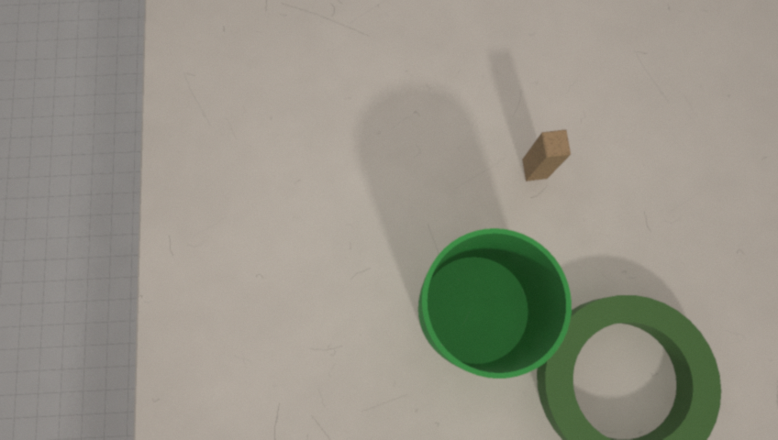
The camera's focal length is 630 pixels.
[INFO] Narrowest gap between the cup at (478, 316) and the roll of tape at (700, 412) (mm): 12
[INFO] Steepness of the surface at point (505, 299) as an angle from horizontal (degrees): 0
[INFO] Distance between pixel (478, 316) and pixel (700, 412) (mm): 150
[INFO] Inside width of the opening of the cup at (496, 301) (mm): 75
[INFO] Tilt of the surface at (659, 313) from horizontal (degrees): 0
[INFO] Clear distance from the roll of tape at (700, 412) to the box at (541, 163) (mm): 90
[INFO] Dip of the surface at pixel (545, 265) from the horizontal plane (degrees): 90
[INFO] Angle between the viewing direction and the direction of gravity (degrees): 11
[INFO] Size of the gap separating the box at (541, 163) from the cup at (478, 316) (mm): 59
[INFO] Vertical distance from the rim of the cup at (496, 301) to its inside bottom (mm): 89
